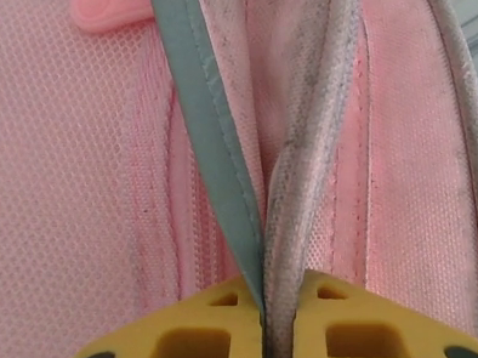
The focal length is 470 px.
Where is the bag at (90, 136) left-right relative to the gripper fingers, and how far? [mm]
54 millimeters to the left
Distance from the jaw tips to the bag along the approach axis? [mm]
53 millimeters
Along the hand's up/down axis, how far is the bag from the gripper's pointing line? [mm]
7 millimeters up
